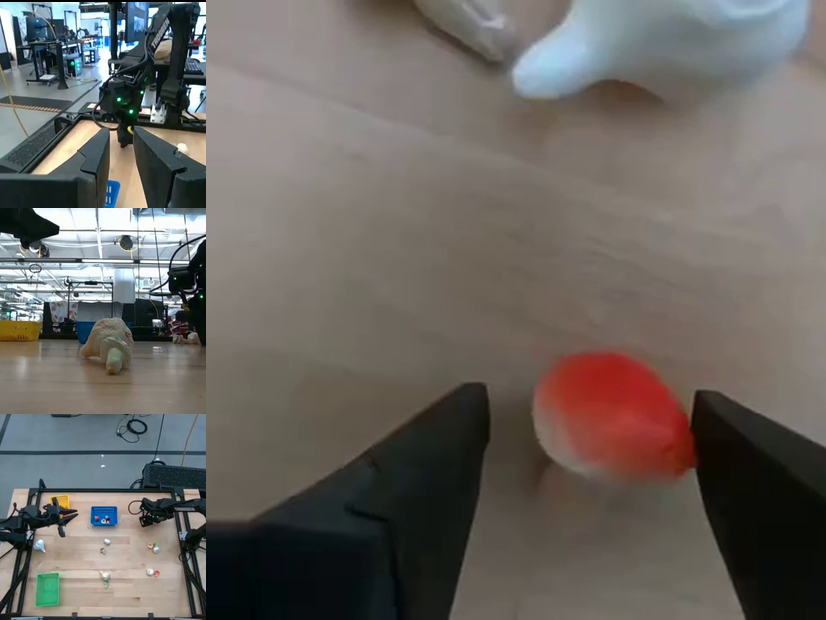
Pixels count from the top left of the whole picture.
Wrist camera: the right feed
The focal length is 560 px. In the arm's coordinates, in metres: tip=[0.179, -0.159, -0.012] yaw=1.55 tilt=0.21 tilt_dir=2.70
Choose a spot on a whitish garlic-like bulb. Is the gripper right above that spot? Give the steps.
Whitish garlic-like bulb: at (664, 41)
Going straight down, the gripper lands at: (593, 407)
Offset right in the image ≈ 0.005 m
Offset up in the image ≈ 0.060 m
Image right, in the arm's axes = (cos(yaw), sin(yaw)) = (cos(1.55), sin(1.55)) = (0.021, 1.000)
Image up, in the arm's axes = (-sin(yaw), cos(yaw)) = (-1.000, 0.021)
Move = offset right × image right + offset up × image up = 0.005 × (0.021, 1.000) + 0.060 × (-1.000, 0.021) = (-0.060, 0.006) m
New position = tip + move = (0.179, -0.159) + (-0.060, 0.006) = (0.119, -0.153) m
Distance to move = √((-0.060)² + 0.006²) = 0.060 m
Lined up (within 0.02 m)? 0.060 ≥ 0.02, so no
